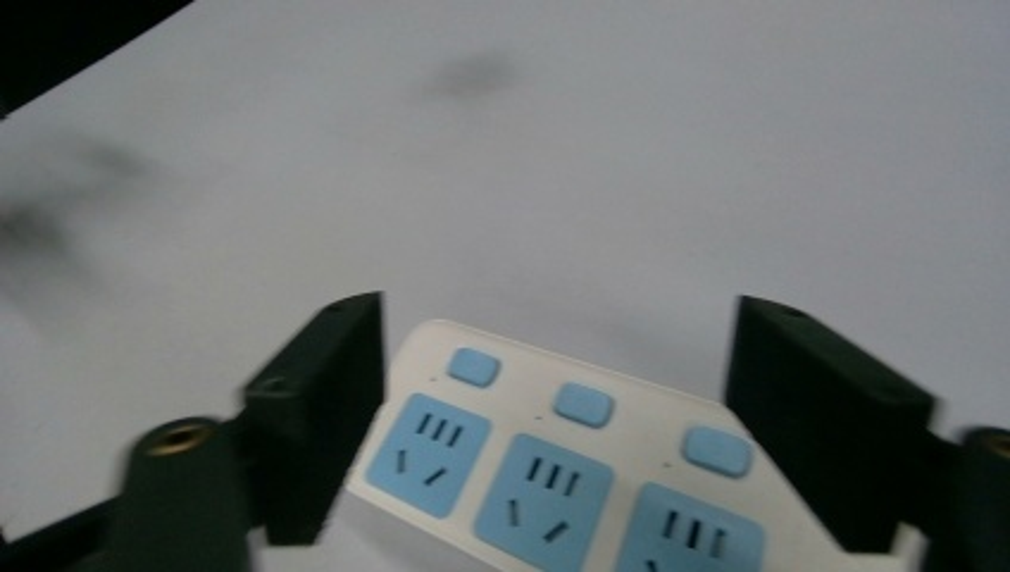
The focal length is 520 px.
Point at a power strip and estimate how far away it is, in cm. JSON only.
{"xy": [563, 465], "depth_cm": 15.9}
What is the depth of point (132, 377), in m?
0.260
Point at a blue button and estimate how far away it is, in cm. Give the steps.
Position in the image: (584, 403)
Edge pixels: (559, 397), (611, 414)
Size in pixels = sqrt((611 - 559)^2 + (414 - 397)^2) = 55 px
Real size ≈ 1.8 cm
Distance from the camera = focal length * real size / size in pixels = 520 * 1.8 / 55 = 17.0 cm
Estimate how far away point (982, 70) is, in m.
0.250
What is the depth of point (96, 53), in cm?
54.0
